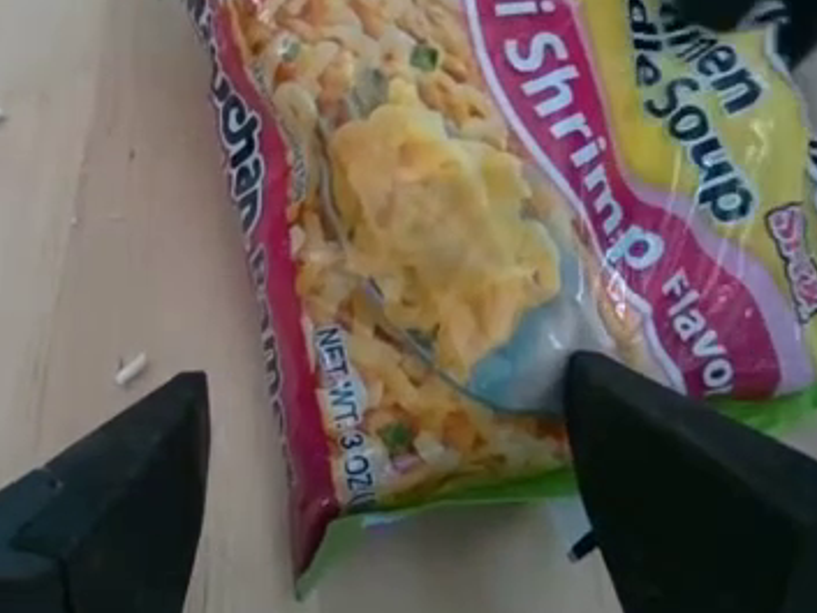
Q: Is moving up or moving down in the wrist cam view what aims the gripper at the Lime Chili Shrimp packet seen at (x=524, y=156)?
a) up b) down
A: a) up
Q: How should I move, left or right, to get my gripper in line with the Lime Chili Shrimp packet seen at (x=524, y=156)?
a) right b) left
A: a) right
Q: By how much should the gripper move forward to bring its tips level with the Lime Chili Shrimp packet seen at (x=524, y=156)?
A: 1.0 cm
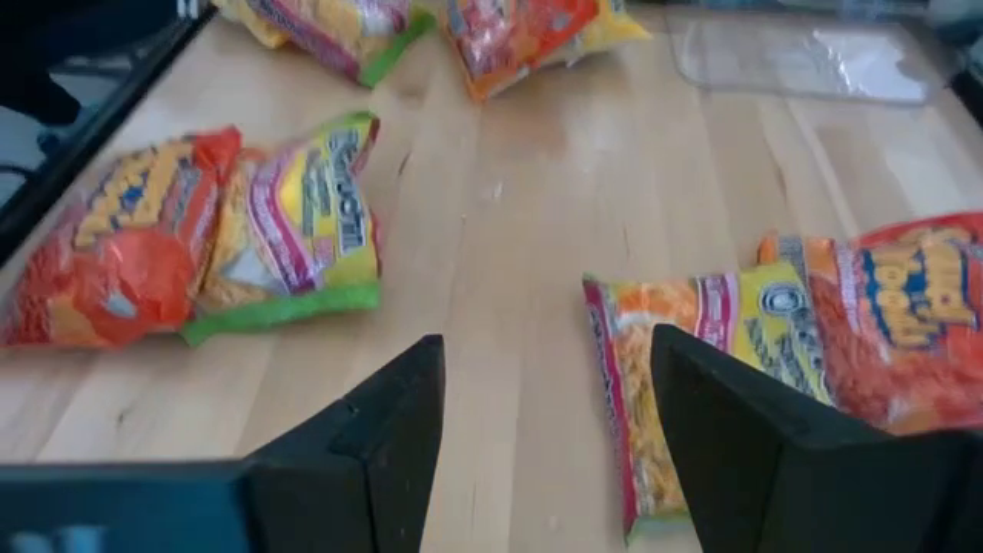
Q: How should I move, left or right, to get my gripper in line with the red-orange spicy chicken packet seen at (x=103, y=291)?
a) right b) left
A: b) left
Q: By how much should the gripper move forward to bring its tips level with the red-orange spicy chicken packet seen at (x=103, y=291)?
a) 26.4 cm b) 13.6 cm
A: b) 13.6 cm
